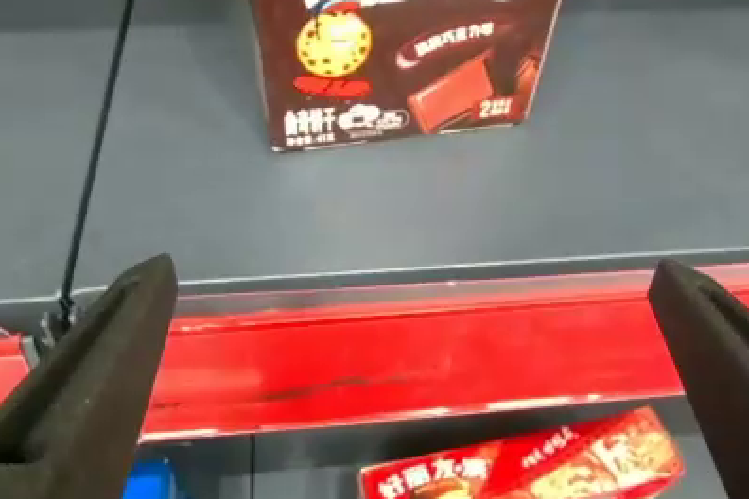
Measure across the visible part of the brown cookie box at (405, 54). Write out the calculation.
Real size ≈ 9.2 cm
Edges: (258, 54), (543, 54)
Size in pixels = 543 - 258 = 285 px
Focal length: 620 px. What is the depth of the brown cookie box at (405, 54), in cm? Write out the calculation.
Distance from the camera = focal length * real size / size in pixels = 620 * 9.2 / 285 = 20.0 cm
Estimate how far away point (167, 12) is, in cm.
25.6
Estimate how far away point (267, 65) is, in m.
0.182
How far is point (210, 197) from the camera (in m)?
0.199
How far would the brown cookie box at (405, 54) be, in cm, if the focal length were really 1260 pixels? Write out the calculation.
Distance from the camera = focal length * real size / size in pixels = 1260 * 9.2 / 285 = 40.7 cm
